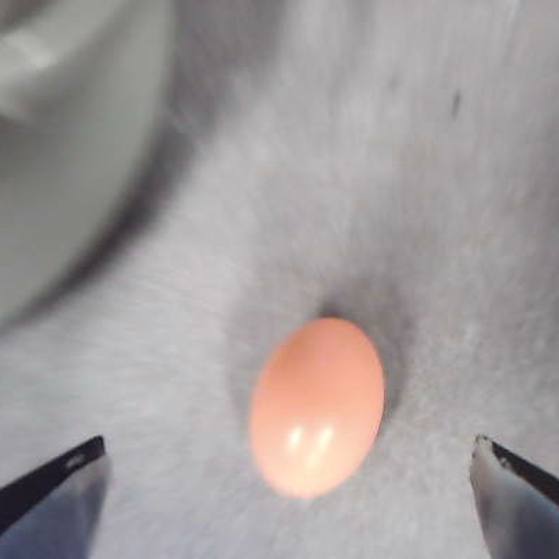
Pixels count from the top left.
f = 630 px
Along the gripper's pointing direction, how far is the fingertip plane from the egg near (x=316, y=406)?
5.3cm along the approach axis.

